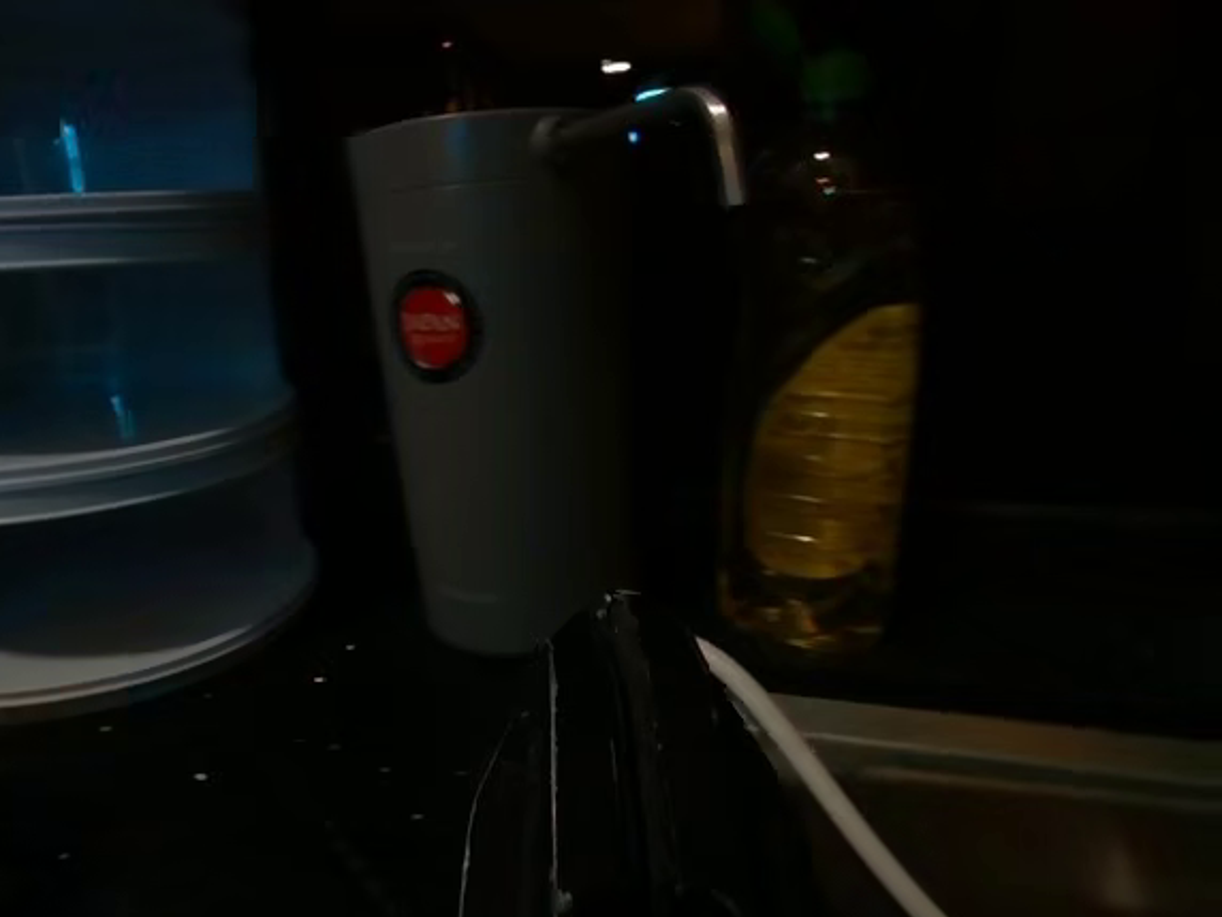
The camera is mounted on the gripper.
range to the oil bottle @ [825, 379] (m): 0.397
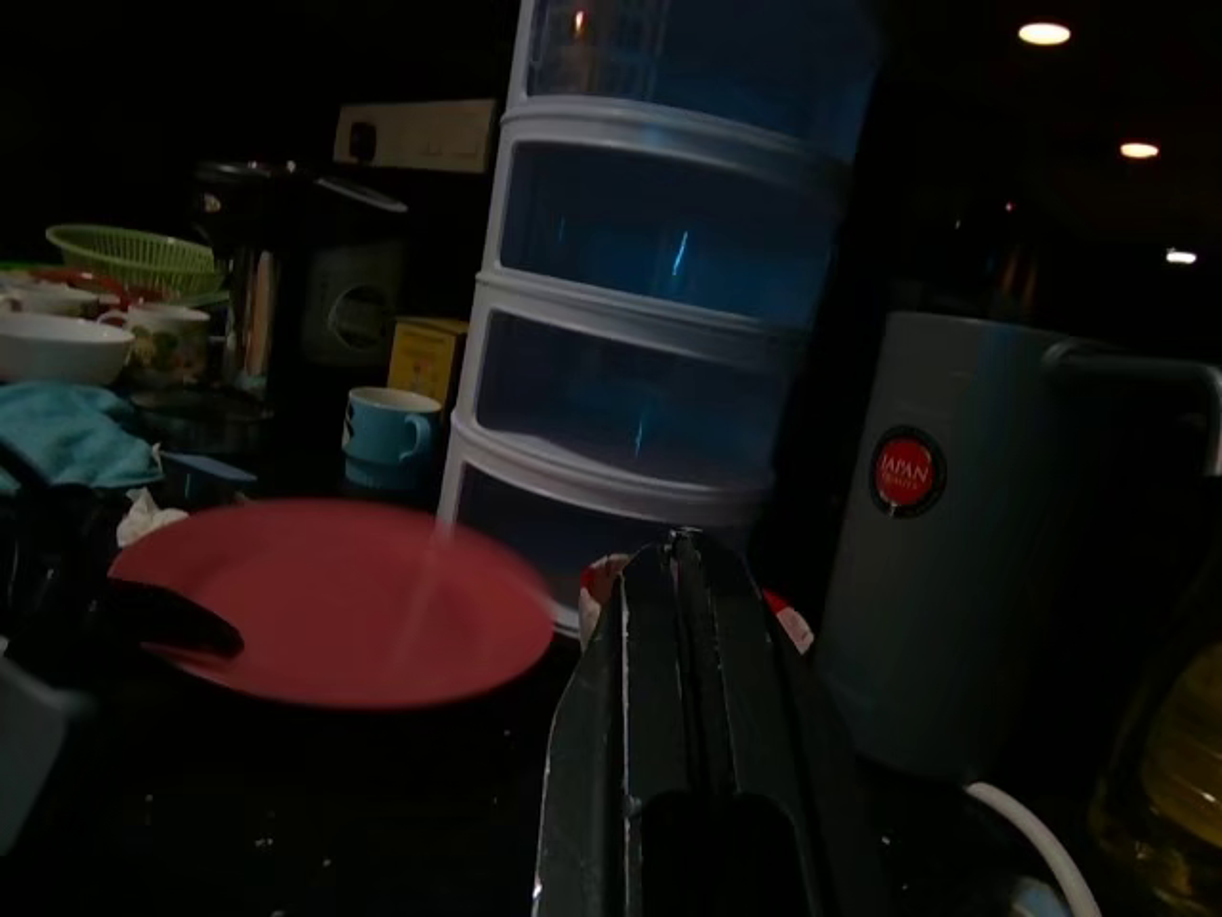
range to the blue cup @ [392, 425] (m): 0.672
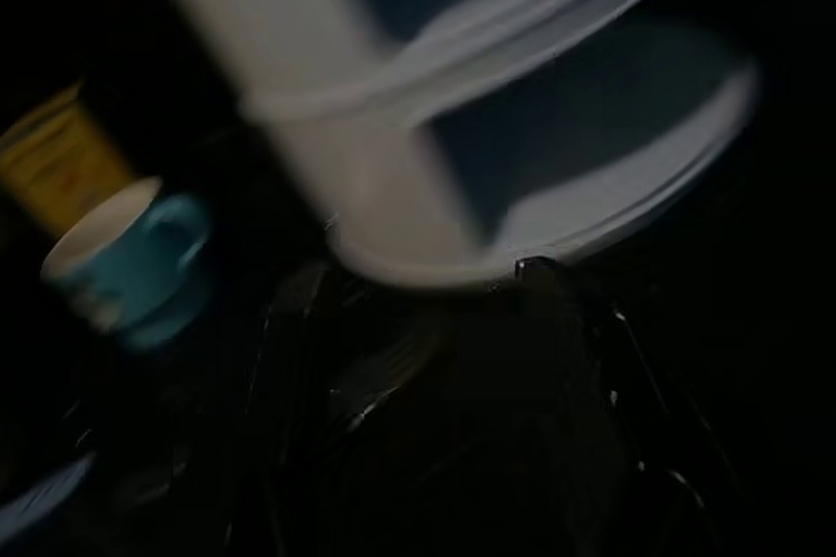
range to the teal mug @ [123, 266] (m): 0.357
